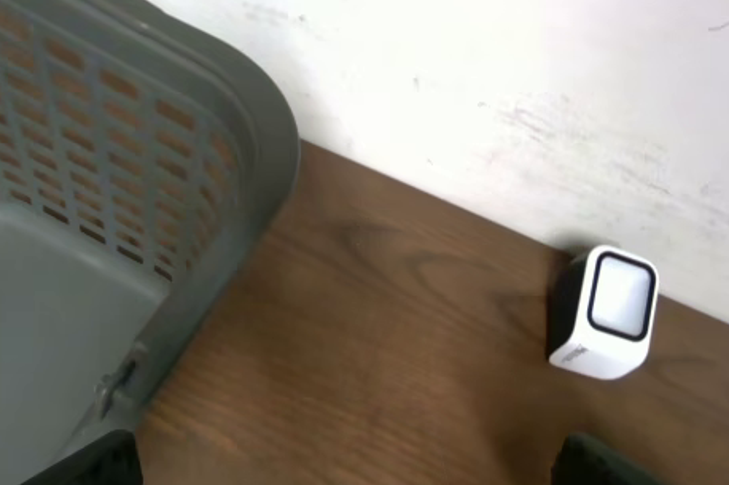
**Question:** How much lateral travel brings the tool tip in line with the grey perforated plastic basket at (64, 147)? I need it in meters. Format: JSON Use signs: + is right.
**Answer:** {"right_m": -0.207}

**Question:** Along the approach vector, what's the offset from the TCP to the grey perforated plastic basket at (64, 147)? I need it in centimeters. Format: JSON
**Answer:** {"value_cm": 31.3}

